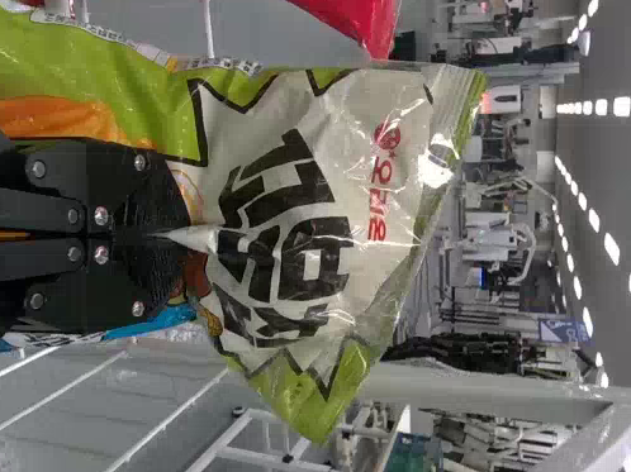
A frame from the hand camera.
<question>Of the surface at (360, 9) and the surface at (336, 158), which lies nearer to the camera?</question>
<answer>surface at (336, 158)</answer>
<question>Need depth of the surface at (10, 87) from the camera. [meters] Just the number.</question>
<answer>0.184</answer>
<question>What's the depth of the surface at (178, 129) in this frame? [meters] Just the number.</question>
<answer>0.208</answer>
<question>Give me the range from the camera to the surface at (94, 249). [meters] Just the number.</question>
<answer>0.131</answer>
